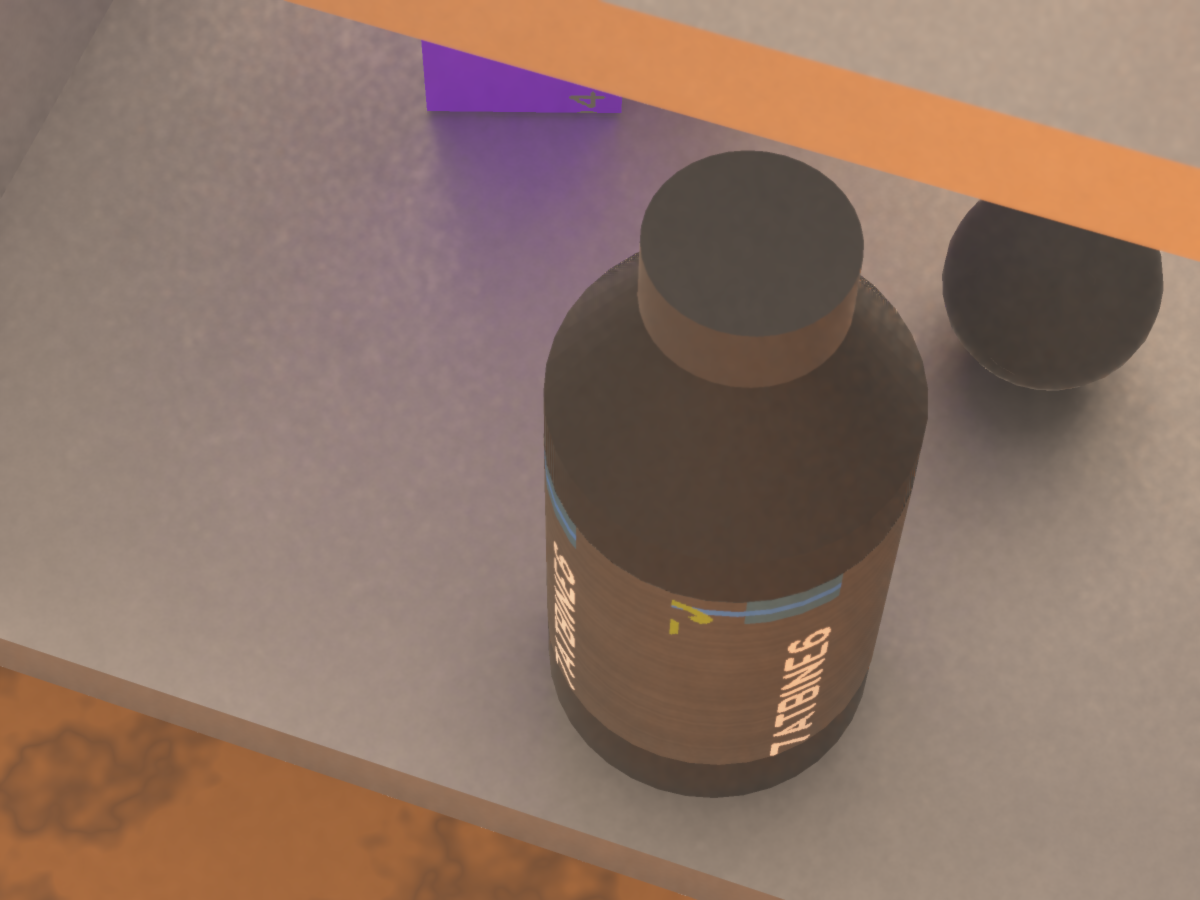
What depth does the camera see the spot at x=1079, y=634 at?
approx. 45.7 centimetres
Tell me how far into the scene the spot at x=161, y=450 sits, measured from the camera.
approx. 47.4 centimetres
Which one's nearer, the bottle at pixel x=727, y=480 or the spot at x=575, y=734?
the bottle at pixel x=727, y=480
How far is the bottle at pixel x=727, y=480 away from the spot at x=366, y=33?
approx. 19.8 centimetres
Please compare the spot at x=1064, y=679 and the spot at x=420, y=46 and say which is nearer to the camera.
the spot at x=1064, y=679
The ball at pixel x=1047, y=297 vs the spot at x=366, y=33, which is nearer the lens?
the ball at pixel x=1047, y=297
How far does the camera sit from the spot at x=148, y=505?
approx. 46.8 centimetres
